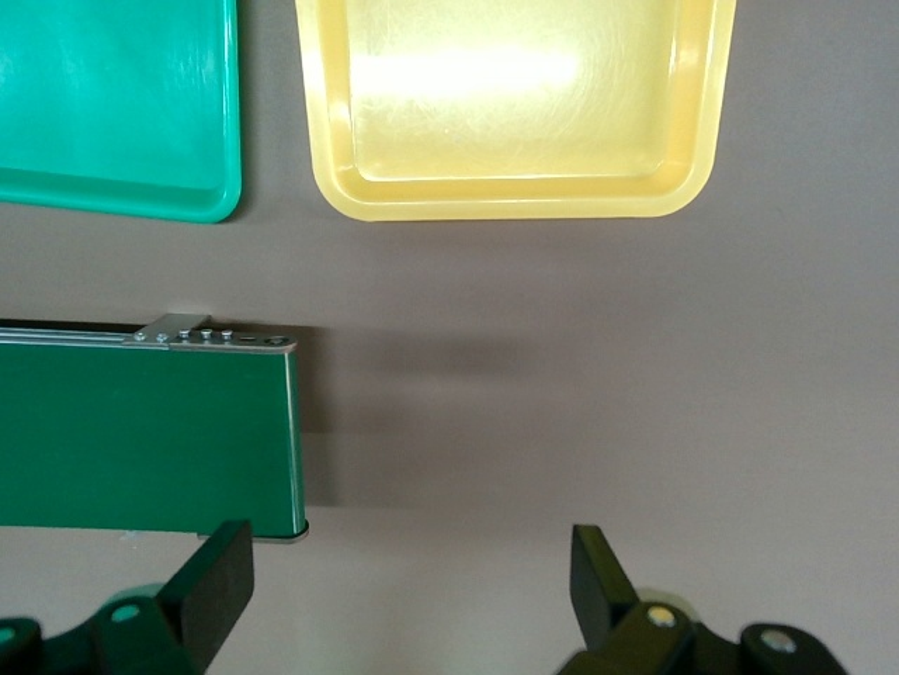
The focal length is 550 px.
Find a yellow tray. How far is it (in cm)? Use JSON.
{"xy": [454, 108], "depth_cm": 37.2}
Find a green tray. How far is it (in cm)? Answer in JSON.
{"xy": [120, 104], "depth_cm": 37.3}
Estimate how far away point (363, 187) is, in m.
0.378
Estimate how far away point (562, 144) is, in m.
0.379
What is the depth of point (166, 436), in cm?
38.4
